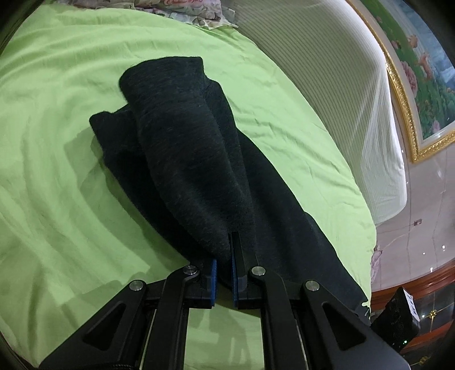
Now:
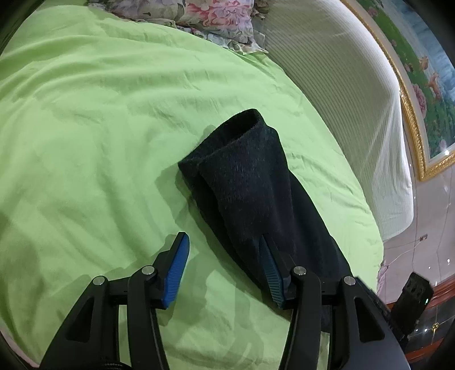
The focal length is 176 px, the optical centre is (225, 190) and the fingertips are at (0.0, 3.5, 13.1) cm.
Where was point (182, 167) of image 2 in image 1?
[92, 121]
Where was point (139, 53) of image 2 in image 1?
[84, 34]
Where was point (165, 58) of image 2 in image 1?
[110, 34]
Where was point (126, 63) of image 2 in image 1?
[69, 45]
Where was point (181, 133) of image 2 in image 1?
[108, 97]
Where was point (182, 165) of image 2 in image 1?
[92, 119]
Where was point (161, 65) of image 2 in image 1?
[104, 40]
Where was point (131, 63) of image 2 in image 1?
[74, 43]
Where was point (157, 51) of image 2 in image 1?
[104, 30]
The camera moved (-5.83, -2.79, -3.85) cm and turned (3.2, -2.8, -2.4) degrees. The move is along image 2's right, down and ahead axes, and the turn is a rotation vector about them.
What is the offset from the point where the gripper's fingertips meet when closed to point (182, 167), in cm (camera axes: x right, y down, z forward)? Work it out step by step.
Same point in image 1: (92, 121)
Lens distortion: too large to triangulate
Estimated depth ≈ 15.1 cm
Right of the camera = (x - centre x) * depth / focal length = (182 - 225) * 15.1 / 176 = -3.7 cm
Down from the camera = (y - centre y) * depth / focal length = (167 - 190) * 15.1 / 176 = -2.0 cm
Offset = (right, down, depth) - fingertips = (-3.7, -2.0, 15.1) - (0.0, 3.5, 13.1) = (-3.7, -5.5, 2.0) cm
Would the fingertips close on that exact spot? no
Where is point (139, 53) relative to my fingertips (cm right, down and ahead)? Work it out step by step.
Same point in image 1: (84, 34)
Lens distortion: too large to triangulate
Estimated depth ≈ 15.1 cm
Right of the camera ≈ -10.8 cm
Down from the camera ≈ -17.4 cm
Offset = (right, down, depth) - fingertips = (-10.8, -17.4, 15.1) - (0.0, 3.5, 13.1) = (-10.8, -20.9, 2.0) cm
Would the fingertips close on that exact spot? no
